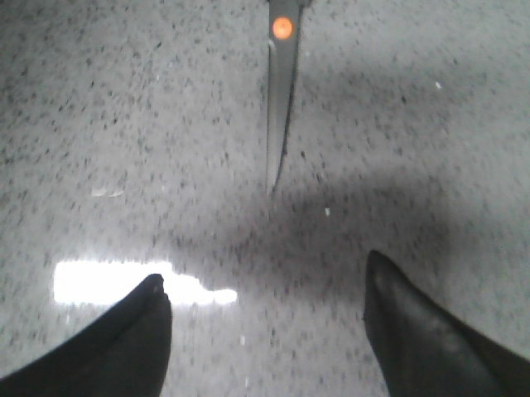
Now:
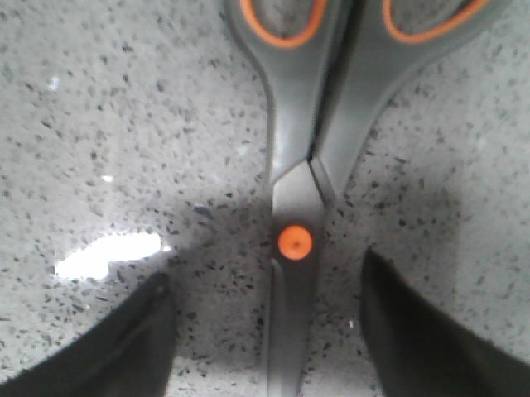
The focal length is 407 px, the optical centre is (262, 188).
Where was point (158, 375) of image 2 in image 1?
on the gripper
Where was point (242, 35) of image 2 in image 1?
out of view
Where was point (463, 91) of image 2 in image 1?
out of view
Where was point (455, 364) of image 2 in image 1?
on the gripper
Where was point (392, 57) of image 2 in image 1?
out of view
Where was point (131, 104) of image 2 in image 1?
out of view
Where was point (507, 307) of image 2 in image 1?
[409, 81]
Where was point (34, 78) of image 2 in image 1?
out of view
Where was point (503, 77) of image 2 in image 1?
out of view
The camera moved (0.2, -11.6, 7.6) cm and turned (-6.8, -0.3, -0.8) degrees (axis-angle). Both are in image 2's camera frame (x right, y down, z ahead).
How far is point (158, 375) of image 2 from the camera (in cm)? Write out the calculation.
In image 1: it moves with the camera, so can't triangulate
Estimated depth: about 10.0 cm
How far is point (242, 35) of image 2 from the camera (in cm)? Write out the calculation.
In image 1: out of view, so can't triangulate
Estimated depth: about 11.2 cm
